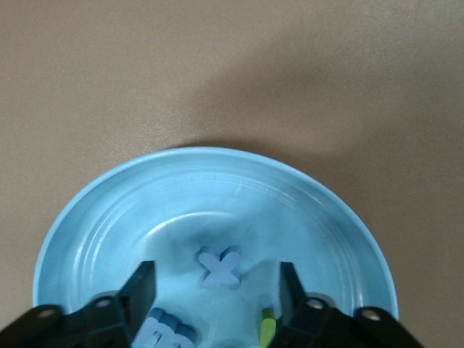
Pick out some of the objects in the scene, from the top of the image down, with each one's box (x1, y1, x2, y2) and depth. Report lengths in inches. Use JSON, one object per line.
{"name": "blue plate", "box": [33, 147, 398, 348], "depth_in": 6.4}
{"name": "purple letter x", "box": [199, 246, 241, 289], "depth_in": 6.4}
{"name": "green plastic piece", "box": [260, 309, 276, 348], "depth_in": 6.5}

